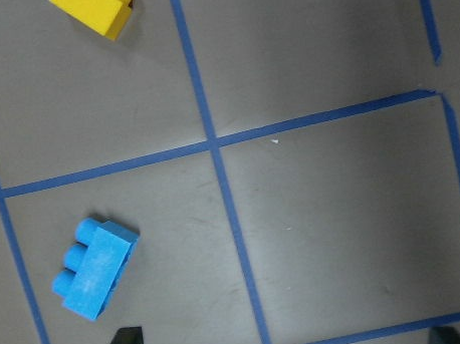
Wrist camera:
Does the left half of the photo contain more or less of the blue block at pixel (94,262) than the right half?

more

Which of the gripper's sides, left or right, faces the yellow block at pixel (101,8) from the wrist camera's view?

left

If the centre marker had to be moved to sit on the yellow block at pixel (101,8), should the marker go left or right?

left

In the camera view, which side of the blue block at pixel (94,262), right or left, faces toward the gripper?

right

